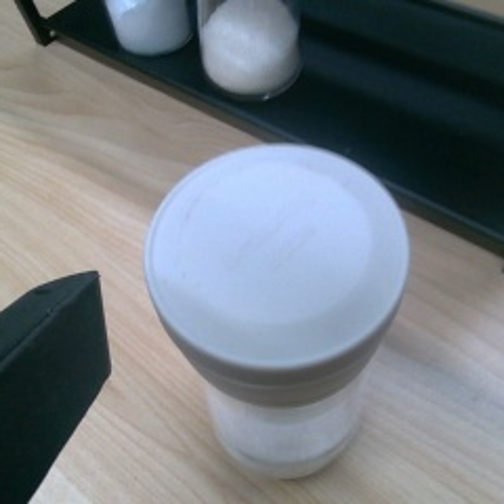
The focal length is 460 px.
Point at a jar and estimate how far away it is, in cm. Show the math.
Location: (248, 28)
Opposite edges: (200, 49), (297, 49)
Size in the image = 297 - 200 = 97 px
True size ≈ 6.1 cm
Depth = focal length * true size / size in the image = 460 * 6.1 / 97 = 28.9 cm
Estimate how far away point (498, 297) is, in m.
0.239
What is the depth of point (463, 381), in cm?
21.7
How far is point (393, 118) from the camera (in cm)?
29.9
